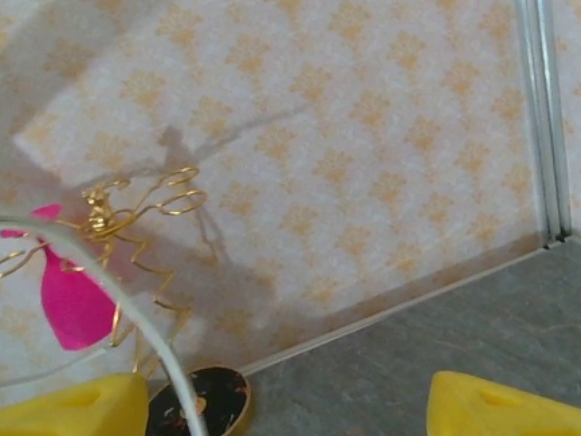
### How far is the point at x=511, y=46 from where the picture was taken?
Roughly 29.3 inches.

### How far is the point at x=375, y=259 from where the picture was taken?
Roughly 32.4 inches.

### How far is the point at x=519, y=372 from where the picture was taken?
Roughly 23.7 inches.

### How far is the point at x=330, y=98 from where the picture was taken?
Roughly 28.2 inches.

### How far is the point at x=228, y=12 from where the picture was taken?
Roughly 25.6 inches.

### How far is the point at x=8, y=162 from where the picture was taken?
Roughly 25.9 inches.

